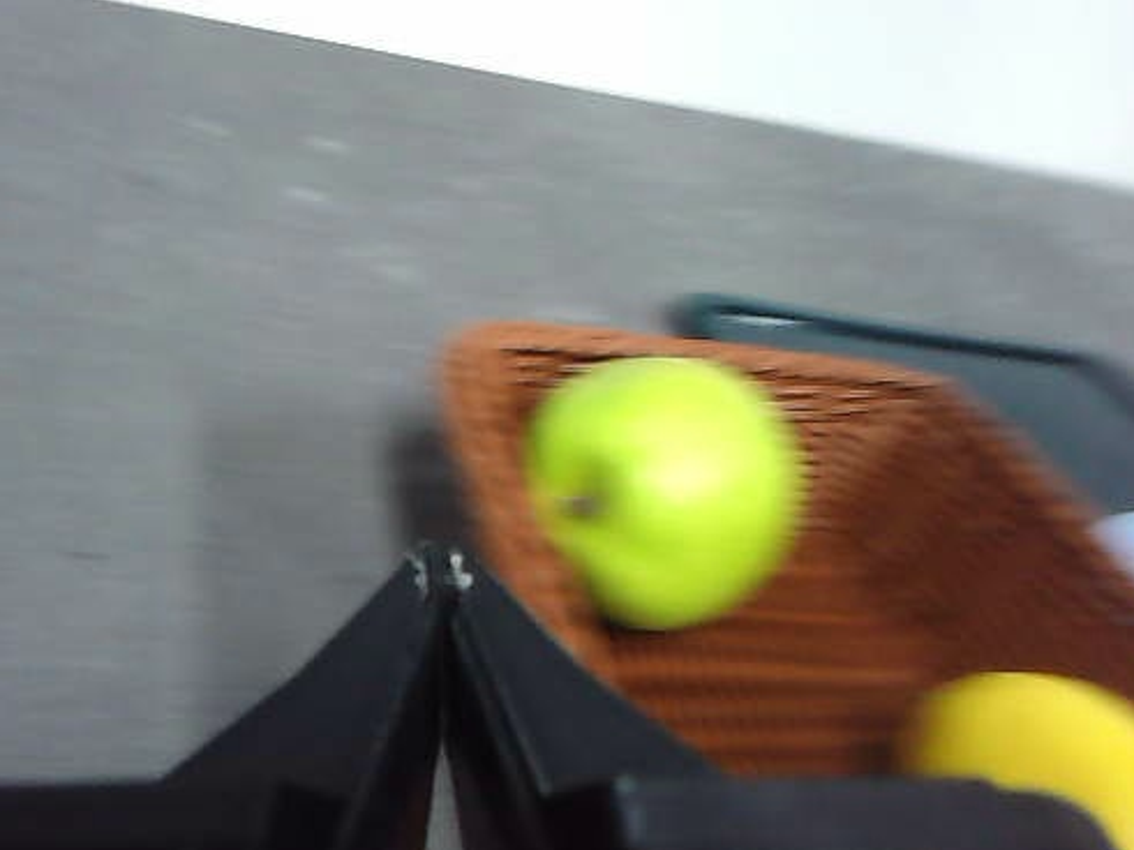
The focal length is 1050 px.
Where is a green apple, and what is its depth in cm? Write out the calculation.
Pixel: (664, 460)
Endpoints: (589, 368), (748, 592)
Apparent span = sqrt((748 - 589)^2 + (592 - 368)^2) = 275 px
Physical span ≈ 7.1 cm
Depth = focal length * physical span / apparent span = 1050 * 7.1 / 275 = 27.1 cm
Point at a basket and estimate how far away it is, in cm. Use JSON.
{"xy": [945, 562], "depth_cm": 33.3}
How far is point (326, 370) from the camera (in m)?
0.391
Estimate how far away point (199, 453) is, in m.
0.333
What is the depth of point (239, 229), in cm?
46.8
